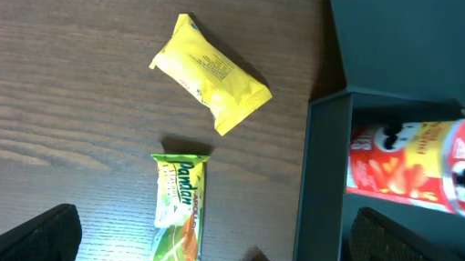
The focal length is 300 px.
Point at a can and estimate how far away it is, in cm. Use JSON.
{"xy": [415, 161], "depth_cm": 21.1}
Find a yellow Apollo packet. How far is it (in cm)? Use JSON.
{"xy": [224, 88], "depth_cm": 27.5}
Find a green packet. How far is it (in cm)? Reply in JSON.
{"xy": [173, 260], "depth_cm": 27.0}
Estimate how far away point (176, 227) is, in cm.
27.5
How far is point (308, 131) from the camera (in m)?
0.309
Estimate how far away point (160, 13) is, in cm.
31.0
